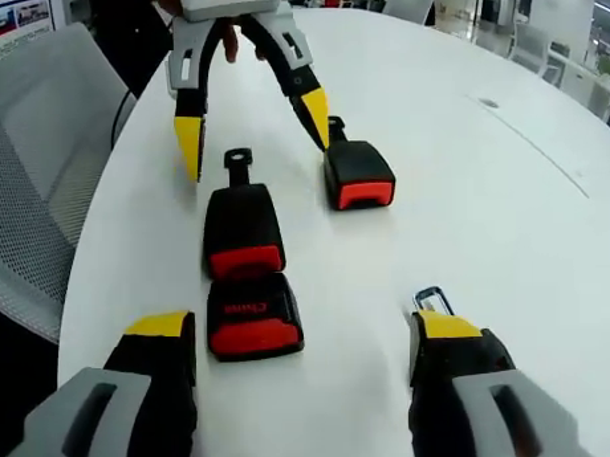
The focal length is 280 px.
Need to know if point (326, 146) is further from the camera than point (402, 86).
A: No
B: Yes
A
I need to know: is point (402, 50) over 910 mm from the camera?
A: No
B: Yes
A
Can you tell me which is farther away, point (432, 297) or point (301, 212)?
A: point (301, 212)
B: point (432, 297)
A
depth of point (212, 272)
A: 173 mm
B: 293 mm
A
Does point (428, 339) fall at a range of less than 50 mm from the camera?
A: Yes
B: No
B
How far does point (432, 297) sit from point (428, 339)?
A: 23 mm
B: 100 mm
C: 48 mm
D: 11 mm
B
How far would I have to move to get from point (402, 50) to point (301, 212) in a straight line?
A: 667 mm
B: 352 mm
A
